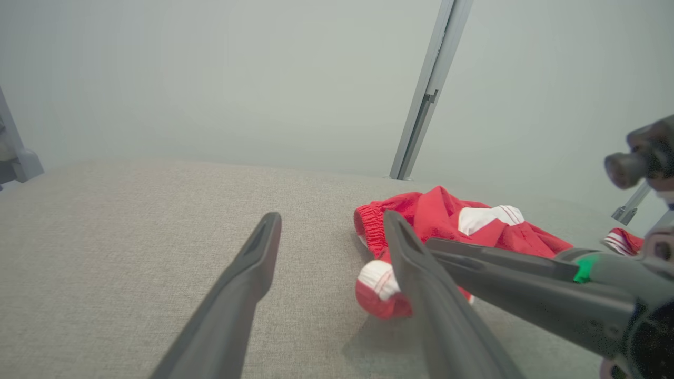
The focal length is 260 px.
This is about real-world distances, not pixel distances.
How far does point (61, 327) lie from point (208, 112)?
568 millimetres

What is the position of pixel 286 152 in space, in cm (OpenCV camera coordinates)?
(-13.8, -13.3, 71.4)

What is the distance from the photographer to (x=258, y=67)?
59.9 centimetres

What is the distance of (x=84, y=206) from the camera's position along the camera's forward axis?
0.278m

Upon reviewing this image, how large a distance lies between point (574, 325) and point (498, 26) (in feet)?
2.599

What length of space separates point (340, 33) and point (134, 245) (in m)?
0.590

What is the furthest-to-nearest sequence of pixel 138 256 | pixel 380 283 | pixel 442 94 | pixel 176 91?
1. pixel 442 94
2. pixel 176 91
3. pixel 138 256
4. pixel 380 283

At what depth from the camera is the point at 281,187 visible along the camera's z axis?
1.243ft

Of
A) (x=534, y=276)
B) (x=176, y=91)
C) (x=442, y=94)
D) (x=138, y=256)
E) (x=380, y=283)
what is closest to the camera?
(x=534, y=276)

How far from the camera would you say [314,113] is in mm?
672

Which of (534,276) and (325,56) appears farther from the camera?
(325,56)

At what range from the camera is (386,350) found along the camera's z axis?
19.3cm

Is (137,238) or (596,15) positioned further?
(596,15)

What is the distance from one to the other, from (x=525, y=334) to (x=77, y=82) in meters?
0.906

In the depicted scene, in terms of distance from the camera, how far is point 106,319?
0.586 feet

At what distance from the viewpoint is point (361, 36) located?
600 millimetres

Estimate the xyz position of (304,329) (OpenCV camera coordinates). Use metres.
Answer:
(-0.025, 0.098, 0.196)

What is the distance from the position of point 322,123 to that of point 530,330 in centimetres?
60.2

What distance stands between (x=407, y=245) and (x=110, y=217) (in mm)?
321

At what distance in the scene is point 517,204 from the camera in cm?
46.8

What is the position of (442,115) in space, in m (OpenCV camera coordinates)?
(0.298, -0.243, 0.732)

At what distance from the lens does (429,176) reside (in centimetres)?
82.5

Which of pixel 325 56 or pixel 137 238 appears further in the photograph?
pixel 325 56
